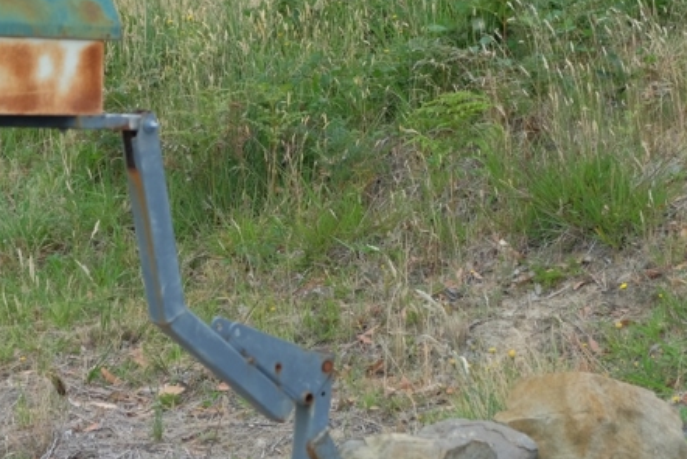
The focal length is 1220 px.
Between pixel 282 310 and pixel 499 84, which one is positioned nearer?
pixel 282 310

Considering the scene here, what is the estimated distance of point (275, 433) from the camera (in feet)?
17.2

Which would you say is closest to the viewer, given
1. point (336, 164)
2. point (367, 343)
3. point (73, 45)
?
point (73, 45)

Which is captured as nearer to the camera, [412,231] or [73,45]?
[73,45]

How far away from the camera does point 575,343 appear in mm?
5808

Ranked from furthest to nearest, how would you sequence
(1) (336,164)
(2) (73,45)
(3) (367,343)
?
(1) (336,164) → (3) (367,343) → (2) (73,45)

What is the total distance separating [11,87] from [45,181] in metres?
5.21

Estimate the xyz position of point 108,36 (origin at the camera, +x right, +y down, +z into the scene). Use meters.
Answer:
(-0.58, -0.47, 2.94)

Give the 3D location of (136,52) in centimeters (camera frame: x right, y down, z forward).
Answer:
(-146, -125, 849)

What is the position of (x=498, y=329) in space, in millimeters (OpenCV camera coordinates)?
(753, 485, 6081)

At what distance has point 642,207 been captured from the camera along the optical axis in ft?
21.1

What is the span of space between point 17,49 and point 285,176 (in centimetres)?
445

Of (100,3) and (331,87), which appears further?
(331,87)

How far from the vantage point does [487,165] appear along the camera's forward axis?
23.1 ft

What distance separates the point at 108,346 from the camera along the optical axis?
620 centimetres

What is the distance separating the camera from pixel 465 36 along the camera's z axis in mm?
8149

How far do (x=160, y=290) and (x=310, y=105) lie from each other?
4.58m

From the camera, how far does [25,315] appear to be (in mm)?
6517

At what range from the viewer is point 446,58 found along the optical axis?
7900 mm

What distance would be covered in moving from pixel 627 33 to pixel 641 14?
0.29 meters

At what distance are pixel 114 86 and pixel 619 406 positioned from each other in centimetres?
518

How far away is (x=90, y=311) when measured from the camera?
6.53 metres

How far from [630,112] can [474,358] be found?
6.31ft
